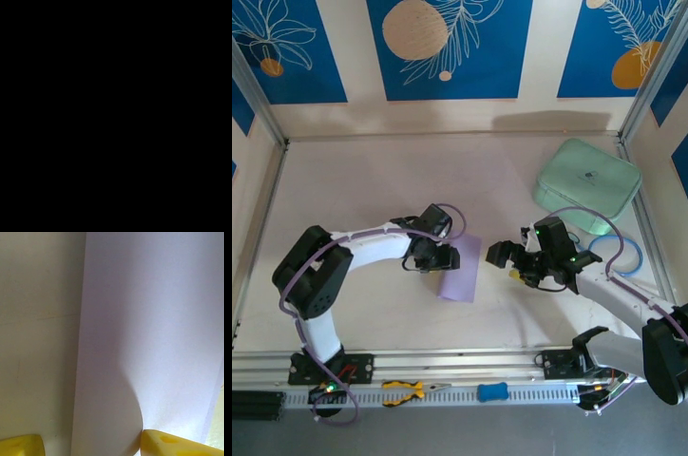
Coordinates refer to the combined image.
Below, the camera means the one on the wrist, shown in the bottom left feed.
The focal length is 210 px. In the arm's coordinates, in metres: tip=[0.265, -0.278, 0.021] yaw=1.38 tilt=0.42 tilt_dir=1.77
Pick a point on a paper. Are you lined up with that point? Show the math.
Paper: pixel (149, 340)
Where the gripper would land: (84, 434)
Gap right in the image ~ 0.031 m
Gap up in the image ~ 0.041 m
Image right, in the arm's axes = (cos(yaw), sin(yaw)) = (cos(1.38), sin(1.38)) = (0.190, 0.982)
Image up, in the arm's axes = (-sin(yaw), cos(yaw)) = (-0.982, 0.190)
Move = gap right * image right + gap up * image up = 0.031 * (0.190, 0.982) + 0.041 * (-0.982, 0.190) = (-0.034, 0.038) m
Target = tip + move = (0.265, -0.278) + (-0.034, 0.038) = (0.231, -0.240) m
Length of the move = sqrt((-0.034)**2 + 0.038**2) = 0.051 m
Lined up (within 0.02 m)? 0.051 >= 0.02, so no
